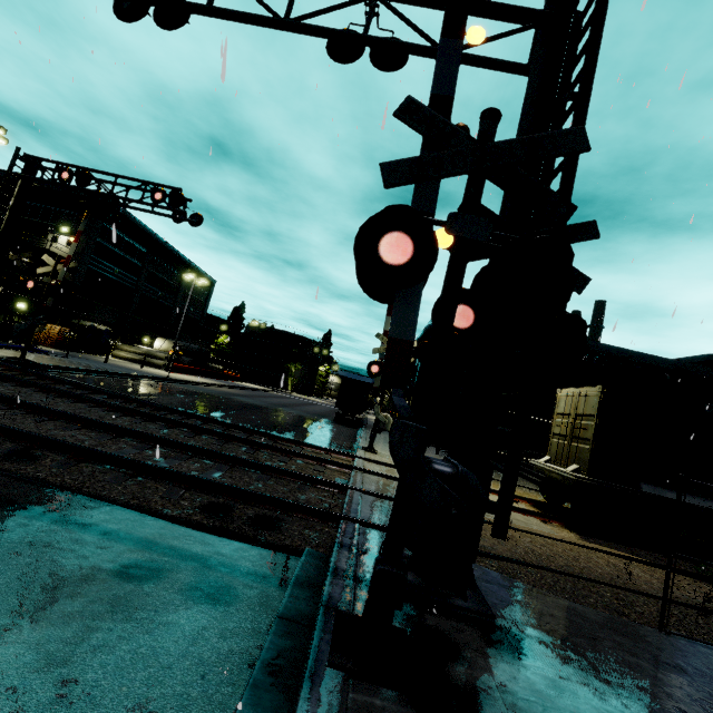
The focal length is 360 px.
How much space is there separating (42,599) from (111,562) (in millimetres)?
760

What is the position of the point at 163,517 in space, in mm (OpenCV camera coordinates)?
(-2755, 2295, 5082)

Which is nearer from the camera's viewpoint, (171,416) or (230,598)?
(230,598)

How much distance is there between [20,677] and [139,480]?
3.83 metres

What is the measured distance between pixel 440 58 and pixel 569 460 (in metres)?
11.4

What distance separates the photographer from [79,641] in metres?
2.74

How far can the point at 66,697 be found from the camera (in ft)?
7.54

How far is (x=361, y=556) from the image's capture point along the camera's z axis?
15.8 feet

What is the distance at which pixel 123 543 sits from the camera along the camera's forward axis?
421 centimetres

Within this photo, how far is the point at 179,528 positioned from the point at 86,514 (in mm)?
1169

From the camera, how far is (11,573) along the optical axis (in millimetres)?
3273

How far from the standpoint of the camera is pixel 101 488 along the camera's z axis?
17.9ft

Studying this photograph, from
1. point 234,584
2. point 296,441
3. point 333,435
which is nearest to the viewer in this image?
point 234,584

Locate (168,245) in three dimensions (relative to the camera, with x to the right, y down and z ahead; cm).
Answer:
(-2228, -1316, 4231)

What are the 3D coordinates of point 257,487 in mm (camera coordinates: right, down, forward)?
(-1973, 2619, 7133)

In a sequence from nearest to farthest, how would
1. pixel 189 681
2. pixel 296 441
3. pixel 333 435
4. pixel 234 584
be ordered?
pixel 189 681, pixel 234 584, pixel 296 441, pixel 333 435

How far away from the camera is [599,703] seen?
10.2ft

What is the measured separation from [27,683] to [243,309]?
80.9 metres

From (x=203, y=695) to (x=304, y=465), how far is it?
7.67 meters

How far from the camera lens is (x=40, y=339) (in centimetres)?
2911

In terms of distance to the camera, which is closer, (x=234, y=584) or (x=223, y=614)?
(x=223, y=614)

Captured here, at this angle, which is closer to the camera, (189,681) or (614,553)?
(189,681)

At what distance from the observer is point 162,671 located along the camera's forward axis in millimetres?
2662
